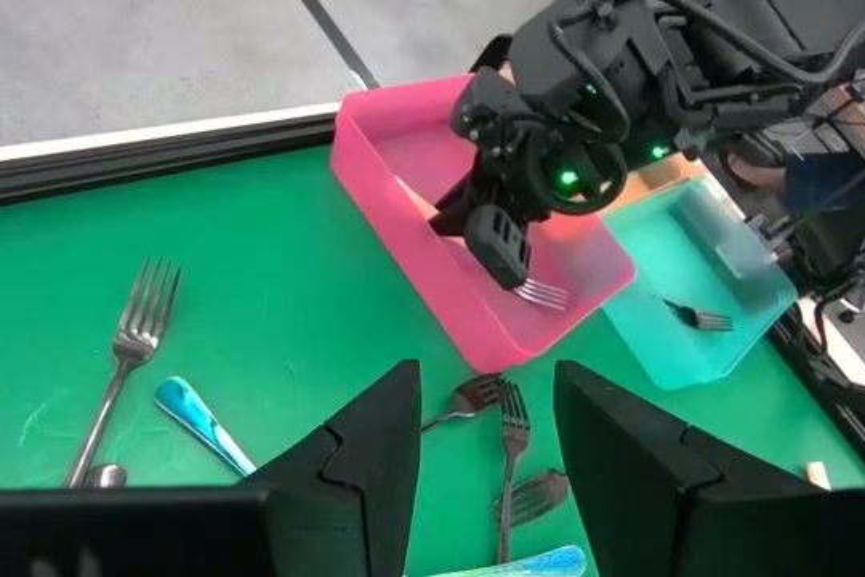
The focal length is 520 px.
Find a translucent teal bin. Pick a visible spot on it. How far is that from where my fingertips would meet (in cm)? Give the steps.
Where the fingertips would meet: at (489, 384), depth: about 11.0 cm
Translucent teal bin: at (708, 266), depth: about 67.8 cm
Ahead = object depth - fingertip depth = 67.8 - 11.0 = 56.8 cm
Right of the fingertips: about 34.1 cm
Down from the fingertips: about -5.4 cm
Total distance = sqrt(ahead^2 + right^2 + down^2) = sqrt(56.8^2 + 34.1^2 + (-5.4)^2) = 66.5 cm
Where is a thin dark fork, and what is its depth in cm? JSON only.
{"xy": [152, 294], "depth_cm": 32.9}
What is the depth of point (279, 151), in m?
0.436
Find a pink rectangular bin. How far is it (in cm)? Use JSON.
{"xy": [398, 146], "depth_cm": 50.1}
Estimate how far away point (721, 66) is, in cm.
28.9
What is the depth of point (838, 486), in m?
0.581
